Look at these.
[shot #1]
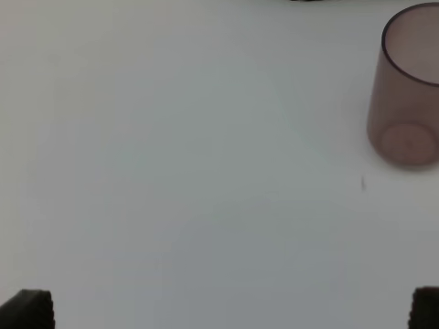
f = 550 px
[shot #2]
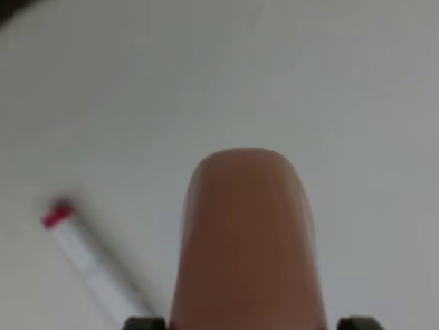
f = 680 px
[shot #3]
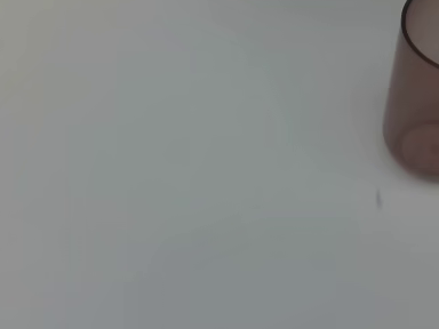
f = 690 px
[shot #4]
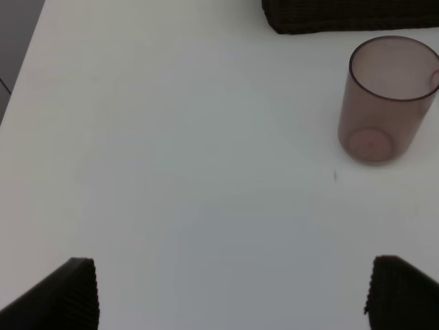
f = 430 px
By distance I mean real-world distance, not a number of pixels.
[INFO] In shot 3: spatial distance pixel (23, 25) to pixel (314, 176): 22.9 cm.
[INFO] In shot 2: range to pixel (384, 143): 28.8 cm.
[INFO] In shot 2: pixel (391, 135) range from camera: 28.8 cm.
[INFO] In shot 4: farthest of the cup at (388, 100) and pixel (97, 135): Pixel (97, 135).
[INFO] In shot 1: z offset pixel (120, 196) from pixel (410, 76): 7.6 cm.
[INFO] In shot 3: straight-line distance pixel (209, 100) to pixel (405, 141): 12.2 cm.
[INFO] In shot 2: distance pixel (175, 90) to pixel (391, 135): 9.3 cm.
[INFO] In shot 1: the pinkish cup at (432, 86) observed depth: 31.7 cm.
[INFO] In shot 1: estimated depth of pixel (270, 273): 35.9 cm.
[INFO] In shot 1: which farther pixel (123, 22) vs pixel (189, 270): Pixel (123, 22).
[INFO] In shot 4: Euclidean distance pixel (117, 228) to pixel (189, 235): 6.4 cm.
